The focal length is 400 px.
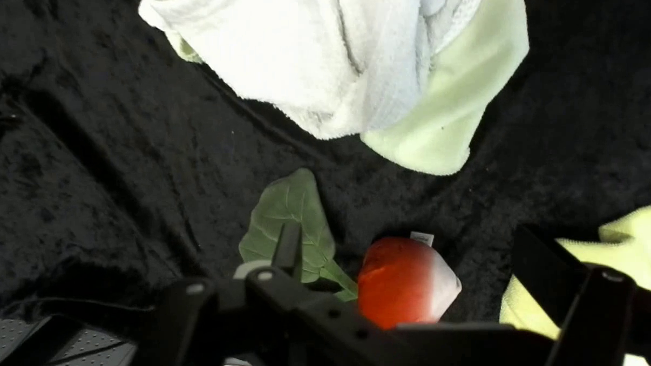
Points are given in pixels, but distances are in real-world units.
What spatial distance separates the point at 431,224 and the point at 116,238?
300 millimetres

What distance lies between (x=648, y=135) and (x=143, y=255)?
43.4cm

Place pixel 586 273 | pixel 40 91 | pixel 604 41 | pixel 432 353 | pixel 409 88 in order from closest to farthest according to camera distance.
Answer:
1. pixel 432 353
2. pixel 586 273
3. pixel 409 88
4. pixel 604 41
5. pixel 40 91

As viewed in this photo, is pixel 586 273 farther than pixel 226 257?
No

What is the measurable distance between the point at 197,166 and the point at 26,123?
16.2cm

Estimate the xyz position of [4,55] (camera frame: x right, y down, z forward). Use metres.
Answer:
(-0.271, -0.107, 0.341)

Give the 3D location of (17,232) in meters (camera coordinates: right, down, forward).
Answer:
(-0.315, 0.051, 0.413)

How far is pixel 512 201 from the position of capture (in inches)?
12.05

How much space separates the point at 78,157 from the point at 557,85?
398mm

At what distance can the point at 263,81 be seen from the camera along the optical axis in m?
0.25

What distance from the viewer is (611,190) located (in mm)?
288

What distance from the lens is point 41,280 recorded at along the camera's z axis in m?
0.43

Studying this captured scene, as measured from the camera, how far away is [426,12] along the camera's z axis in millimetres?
237

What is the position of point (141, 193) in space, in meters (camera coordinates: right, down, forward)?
(-0.169, 0.010, 0.367)

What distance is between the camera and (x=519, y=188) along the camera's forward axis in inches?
11.85

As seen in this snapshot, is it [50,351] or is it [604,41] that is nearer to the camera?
[604,41]

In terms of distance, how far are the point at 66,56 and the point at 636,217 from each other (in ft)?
1.51

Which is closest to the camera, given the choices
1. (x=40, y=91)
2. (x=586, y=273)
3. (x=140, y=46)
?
(x=586, y=273)

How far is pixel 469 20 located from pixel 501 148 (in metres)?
0.10

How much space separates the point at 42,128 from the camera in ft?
1.18

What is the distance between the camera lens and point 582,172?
0.943 ft

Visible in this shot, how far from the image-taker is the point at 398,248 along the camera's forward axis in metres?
0.30
